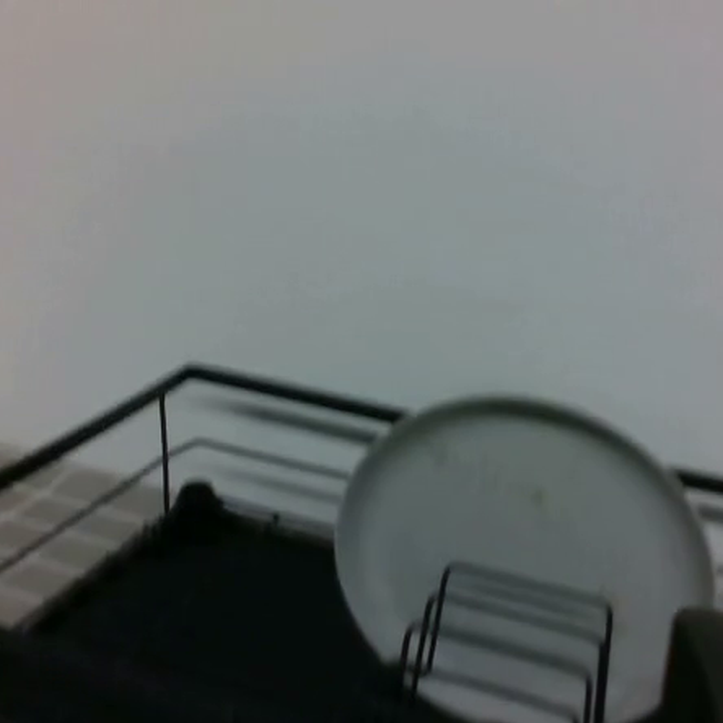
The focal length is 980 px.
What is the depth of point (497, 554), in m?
0.523
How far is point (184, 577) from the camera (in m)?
0.605
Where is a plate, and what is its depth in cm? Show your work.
Location: (531, 463)
Endpoints: (442, 707), (595, 420)
Size in pixels = √((595 − 442)² + (707 − 420)²) = 325 px
True size ≈ 16.8 cm
Depth = focal length × true size / size in pixels = 980 × 16.8 / 325 = 50.7 cm
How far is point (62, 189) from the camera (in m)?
0.669
